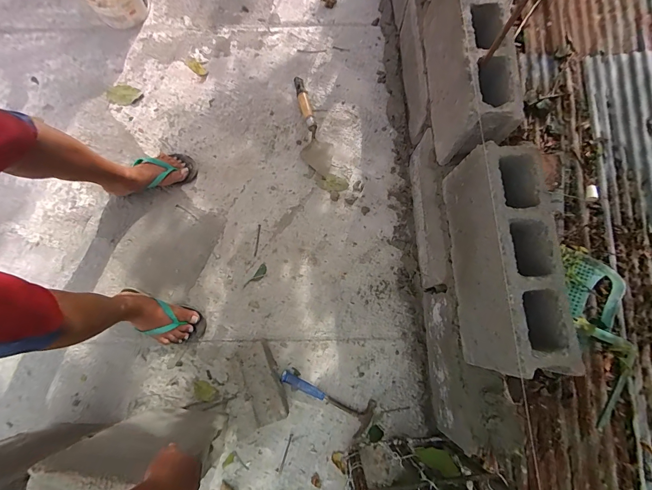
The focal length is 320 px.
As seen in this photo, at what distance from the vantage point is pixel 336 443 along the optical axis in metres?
0.877

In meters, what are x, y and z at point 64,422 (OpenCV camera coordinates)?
(-0.697, 0.473, 0.859)

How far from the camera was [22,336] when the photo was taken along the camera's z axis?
1.538 ft

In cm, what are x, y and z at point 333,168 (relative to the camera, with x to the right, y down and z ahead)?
(2.3, -24.2, 102.7)

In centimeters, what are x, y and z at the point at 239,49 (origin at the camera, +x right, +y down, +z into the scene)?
(-30.7, -68.9, 113.9)

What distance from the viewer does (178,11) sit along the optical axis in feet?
3.933

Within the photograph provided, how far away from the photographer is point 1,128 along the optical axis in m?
0.523

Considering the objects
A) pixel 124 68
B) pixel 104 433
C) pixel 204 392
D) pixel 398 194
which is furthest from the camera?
pixel 124 68

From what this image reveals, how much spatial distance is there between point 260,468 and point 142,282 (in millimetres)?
613

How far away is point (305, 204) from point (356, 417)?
625 millimetres

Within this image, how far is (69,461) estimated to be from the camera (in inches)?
20.71

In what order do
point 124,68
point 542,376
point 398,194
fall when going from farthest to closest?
point 542,376
point 124,68
point 398,194

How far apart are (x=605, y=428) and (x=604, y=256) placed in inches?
44.18

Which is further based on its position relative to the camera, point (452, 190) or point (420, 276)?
point (420, 276)

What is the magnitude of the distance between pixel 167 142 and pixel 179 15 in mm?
538

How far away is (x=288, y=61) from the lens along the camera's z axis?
1.115 m

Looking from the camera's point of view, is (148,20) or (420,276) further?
(148,20)

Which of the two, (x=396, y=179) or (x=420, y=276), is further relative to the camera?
(x=396, y=179)

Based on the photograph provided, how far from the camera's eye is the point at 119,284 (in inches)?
37.84

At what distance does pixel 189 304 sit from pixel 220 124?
0.589 metres

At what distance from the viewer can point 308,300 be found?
94.5cm

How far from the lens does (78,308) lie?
0.630 m

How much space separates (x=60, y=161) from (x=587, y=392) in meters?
2.994
